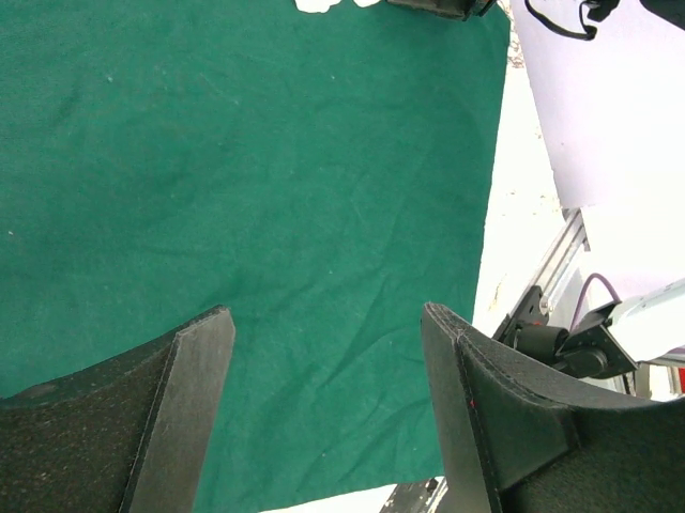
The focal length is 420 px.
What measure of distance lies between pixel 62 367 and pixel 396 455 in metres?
0.31

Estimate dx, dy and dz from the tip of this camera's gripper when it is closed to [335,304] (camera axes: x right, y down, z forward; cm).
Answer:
(-0.2, 1.7, 21.2)

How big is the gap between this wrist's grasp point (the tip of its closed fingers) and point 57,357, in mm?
172

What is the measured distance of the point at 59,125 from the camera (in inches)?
8.85

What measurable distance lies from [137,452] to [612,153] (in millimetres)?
753

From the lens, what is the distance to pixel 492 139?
0.53 metres

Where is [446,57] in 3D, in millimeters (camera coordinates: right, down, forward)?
(112, -229, 464)

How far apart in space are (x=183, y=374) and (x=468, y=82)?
1.621 feet

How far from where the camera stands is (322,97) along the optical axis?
34.7cm

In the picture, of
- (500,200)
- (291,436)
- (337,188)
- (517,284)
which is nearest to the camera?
(291,436)

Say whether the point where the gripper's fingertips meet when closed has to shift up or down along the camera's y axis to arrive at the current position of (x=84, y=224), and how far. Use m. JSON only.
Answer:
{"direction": "up", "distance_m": 0.039}

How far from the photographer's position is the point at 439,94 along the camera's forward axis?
0.46 m

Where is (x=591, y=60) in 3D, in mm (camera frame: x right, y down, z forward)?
(347, -287, 588)

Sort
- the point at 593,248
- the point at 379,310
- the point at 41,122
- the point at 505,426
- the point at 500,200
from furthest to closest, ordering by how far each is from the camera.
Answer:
the point at 593,248, the point at 500,200, the point at 379,310, the point at 41,122, the point at 505,426

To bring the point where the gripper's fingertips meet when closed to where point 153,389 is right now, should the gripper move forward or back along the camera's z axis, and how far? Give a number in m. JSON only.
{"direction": "back", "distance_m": 0.063}

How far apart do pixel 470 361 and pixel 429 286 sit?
360mm

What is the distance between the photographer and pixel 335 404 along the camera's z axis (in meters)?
0.36

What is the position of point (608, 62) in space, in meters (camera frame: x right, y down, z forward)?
(0.366, -0.279, 0.579)

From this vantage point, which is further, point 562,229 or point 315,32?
point 562,229

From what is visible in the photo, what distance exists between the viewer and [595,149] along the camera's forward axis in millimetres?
657

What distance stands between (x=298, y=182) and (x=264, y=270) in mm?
76

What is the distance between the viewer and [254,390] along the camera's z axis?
12.13 inches

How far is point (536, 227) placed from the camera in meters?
0.64

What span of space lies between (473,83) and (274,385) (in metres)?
0.41

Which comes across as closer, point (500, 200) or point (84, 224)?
point (84, 224)

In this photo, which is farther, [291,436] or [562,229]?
[562,229]

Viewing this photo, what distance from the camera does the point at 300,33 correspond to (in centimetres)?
33.0
